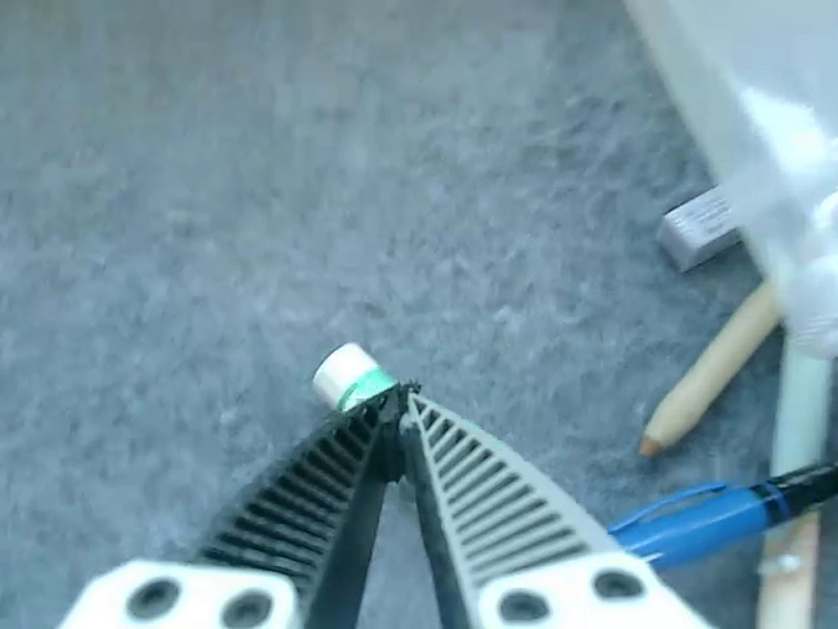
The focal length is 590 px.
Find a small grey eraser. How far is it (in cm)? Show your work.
Position in the image: (698, 228)
Endpoints: (665, 248), (731, 211)
Apparent size = √((731 − 665)² + (248 − 211)²) = 76 px
Actual size ≈ 2.6 cm
Depth = focal length × actual size ÷ apparent size = 590 × 2.6 ÷ 76 = 20.2 cm
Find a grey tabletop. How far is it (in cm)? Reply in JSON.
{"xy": [198, 198], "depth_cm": 23.1}
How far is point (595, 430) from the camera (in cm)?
18.6
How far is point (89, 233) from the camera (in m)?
0.231
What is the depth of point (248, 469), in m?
0.193
